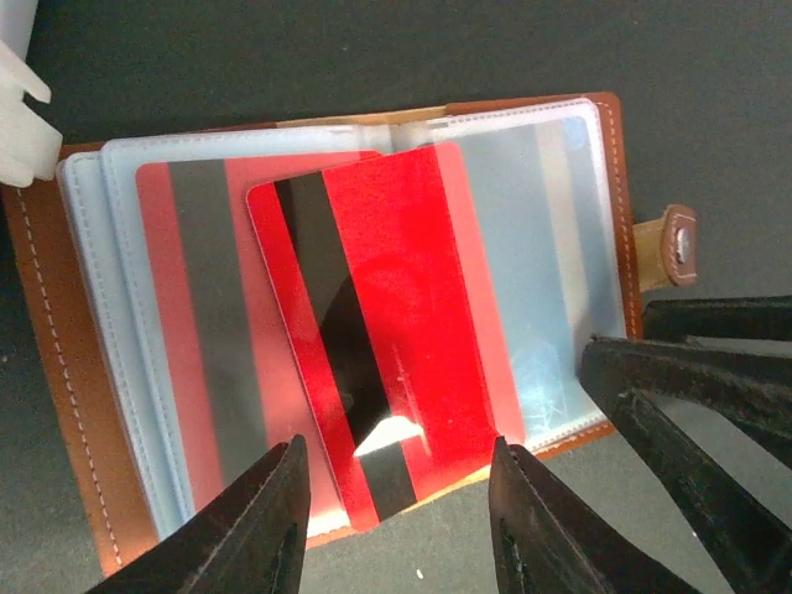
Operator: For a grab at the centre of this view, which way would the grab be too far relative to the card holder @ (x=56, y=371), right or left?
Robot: Right
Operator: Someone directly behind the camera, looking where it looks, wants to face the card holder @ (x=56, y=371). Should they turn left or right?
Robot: Left
